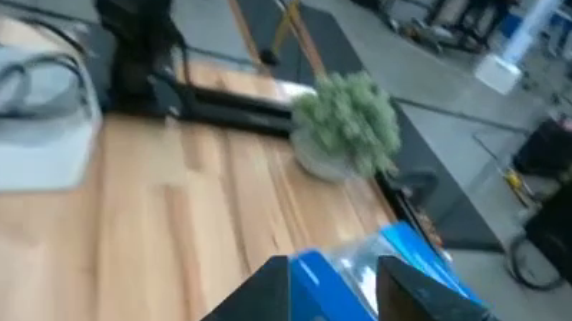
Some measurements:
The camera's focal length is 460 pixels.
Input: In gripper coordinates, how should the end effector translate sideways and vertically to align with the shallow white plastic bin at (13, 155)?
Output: 25.8 cm left; 5.5 cm down
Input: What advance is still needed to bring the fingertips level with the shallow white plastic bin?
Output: around 29.1 cm
